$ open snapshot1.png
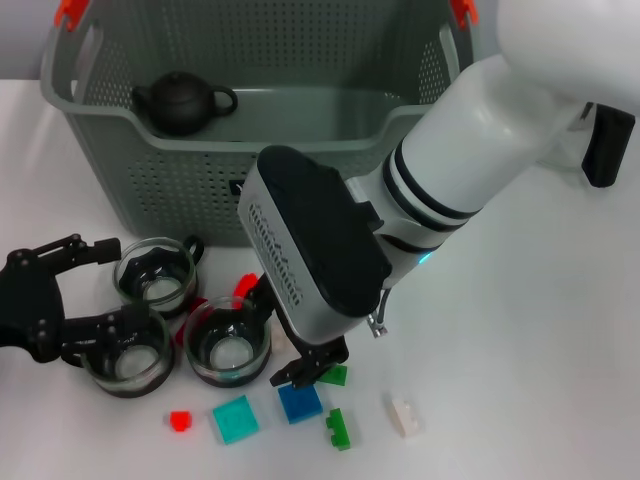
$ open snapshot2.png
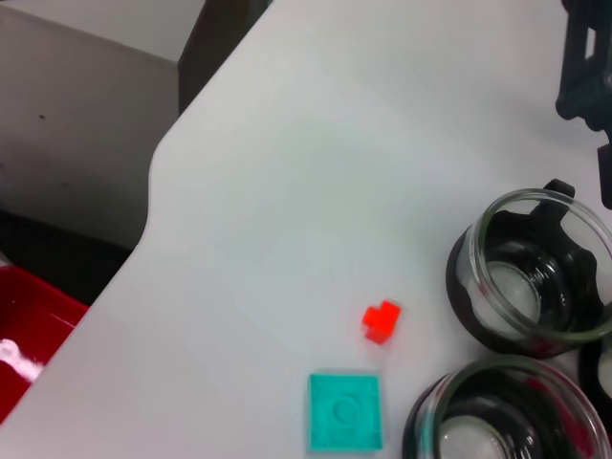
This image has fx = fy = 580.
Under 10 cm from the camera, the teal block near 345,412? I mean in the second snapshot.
no
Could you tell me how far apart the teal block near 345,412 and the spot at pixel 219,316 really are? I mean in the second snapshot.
7.3 cm
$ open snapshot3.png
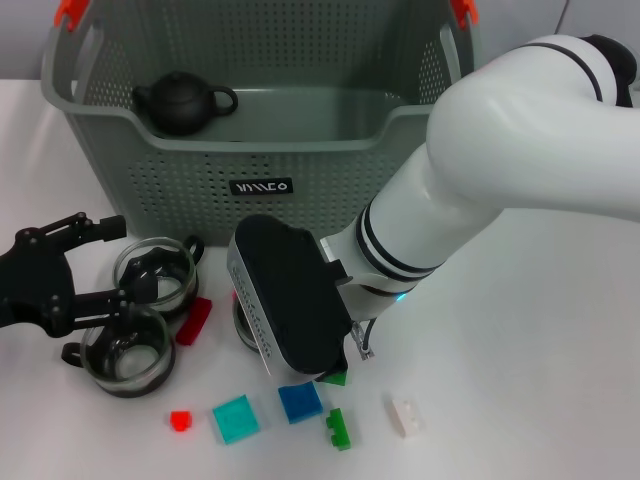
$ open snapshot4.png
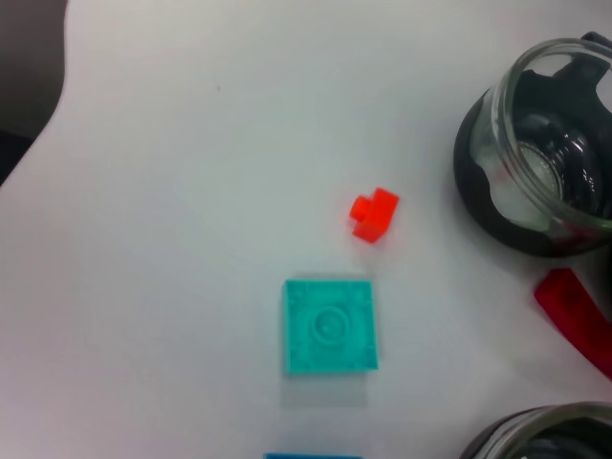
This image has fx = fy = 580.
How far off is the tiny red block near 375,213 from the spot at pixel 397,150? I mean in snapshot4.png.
3.9 cm
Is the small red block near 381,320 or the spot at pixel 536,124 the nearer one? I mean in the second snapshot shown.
the small red block near 381,320
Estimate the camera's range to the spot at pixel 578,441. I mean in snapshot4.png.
19.9 cm
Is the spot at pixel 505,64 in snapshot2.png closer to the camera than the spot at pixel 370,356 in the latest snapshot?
no
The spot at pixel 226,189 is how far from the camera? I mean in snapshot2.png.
30.4 cm
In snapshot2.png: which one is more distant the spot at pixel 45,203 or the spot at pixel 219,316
the spot at pixel 45,203
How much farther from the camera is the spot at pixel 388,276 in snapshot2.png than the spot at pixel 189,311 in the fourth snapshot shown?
9.5 cm
